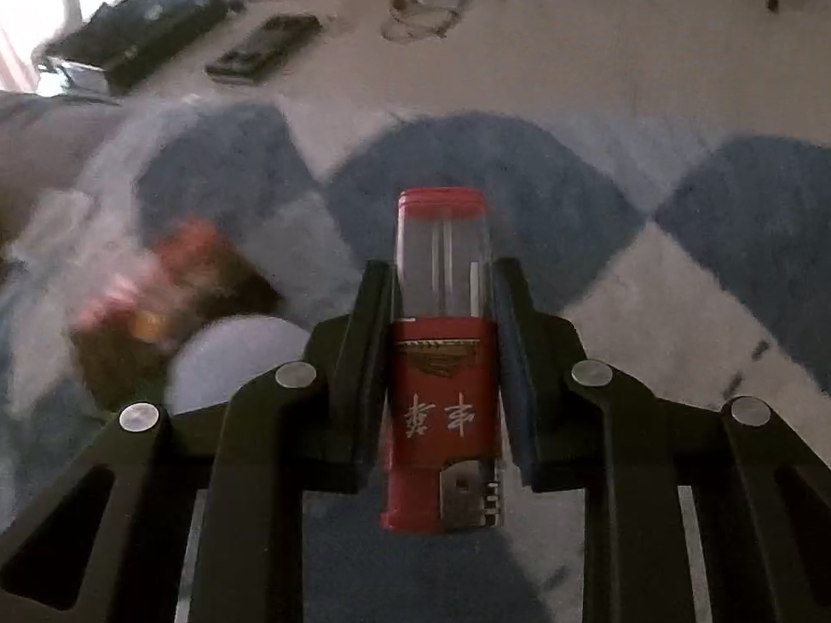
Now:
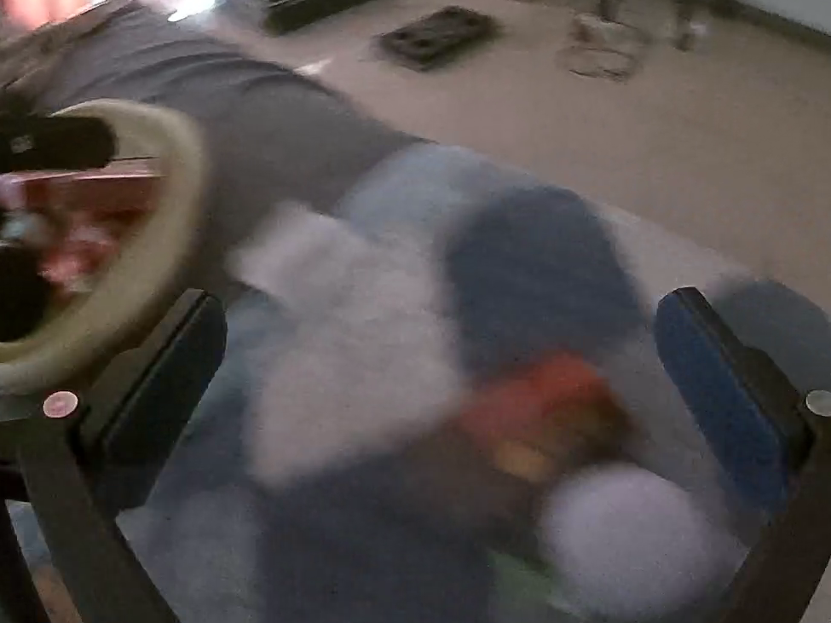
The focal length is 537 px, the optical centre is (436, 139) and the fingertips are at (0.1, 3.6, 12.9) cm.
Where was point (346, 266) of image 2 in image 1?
[74, 222]
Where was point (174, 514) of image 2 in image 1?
out of view
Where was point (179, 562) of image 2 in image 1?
out of view
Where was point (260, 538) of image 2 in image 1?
[16, 466]
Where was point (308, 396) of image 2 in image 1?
[45, 336]
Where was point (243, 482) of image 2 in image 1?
[5, 422]
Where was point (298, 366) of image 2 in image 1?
[40, 314]
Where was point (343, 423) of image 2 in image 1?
[65, 349]
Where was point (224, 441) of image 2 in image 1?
out of view
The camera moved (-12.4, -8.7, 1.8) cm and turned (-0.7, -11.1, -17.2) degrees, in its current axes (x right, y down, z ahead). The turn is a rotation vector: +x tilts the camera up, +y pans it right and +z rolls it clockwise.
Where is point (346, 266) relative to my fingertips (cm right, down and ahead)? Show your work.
Same point in image 1: (74, 222)
Lens distortion: too large to triangulate
Depth by eye ~ 30.5 cm
Right of the camera ~ -5.3 cm
Down from the camera ~ 7.4 cm
Offset = (right, down, depth) - fingertips = (-5.3, 7.4, 30.5) - (0.1, 3.6, 12.9) = (-5.4, 3.8, 17.6) cm
Would closing now pinch that exact spot? no
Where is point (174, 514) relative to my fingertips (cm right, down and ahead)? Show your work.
Same point in image 1: out of view, so can't triangulate
Depth by eye ~ 16.1 cm
Right of the camera ~ -10.8 cm
Down from the camera ~ 15.5 cm
Offset = (right, down, depth) - fingertips = (-10.8, 15.5, 16.1) - (0.1, 3.6, 12.9) = (-10.9, 11.9, 3.2) cm
Would closing now pinch that exact spot? no
